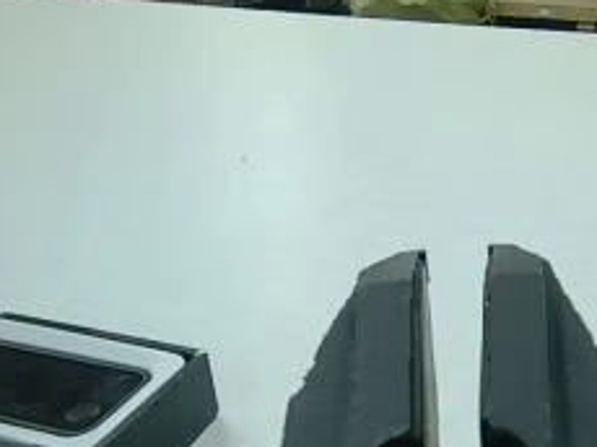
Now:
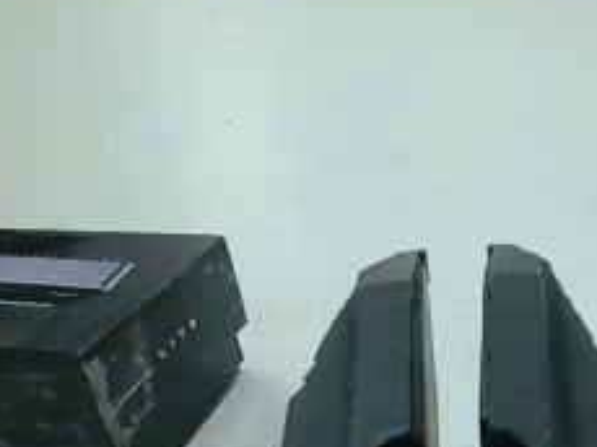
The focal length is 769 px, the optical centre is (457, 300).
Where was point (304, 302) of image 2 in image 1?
[290, 354]
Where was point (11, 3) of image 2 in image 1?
[64, 17]
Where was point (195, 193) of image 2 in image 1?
[204, 231]
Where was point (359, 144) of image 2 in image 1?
[367, 193]
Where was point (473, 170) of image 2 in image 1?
[472, 230]
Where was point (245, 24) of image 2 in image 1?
[278, 58]
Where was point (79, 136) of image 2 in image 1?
[103, 162]
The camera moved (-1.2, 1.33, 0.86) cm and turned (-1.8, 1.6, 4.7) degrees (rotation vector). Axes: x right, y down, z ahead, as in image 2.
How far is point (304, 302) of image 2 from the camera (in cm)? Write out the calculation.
In image 1: (290, 354)
Lens distortion: small
With the camera's turn undone = (290, 354) rotated by (1.8, -1.6, -4.7) degrees = (272, 344)
Disparity in y = 344 - 302 = 42 px
Pixels from centre = 344 - 300 = 44 px
Depth = (focal length * move down - pixels from centre * move ahead) / disparity = (769 * 1.33 - 44 * 0.86) / 42 = (1022.77 - 37.84) / 42 = 984.93 / 42 = 23.5 cm
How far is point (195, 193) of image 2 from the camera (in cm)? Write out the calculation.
In image 1: (204, 231)
Lens distortion: small
With the camera's turn undone = (204, 231) rotated by (1.8, -1.6, -4.7) degrees = (173, 228)
Disparity in y = 228 - 193 = 35 px
Pixels from centre = 228 - 300 = -72 px
Depth = (focal length * move down - pixels from centre * move ahead) / disparity = (769 * 1.33 - (-72) * 0.86) / 35 = (1022.77 - (-61.92)) / 35 = 1084.69 / 35 = 31.0 cm
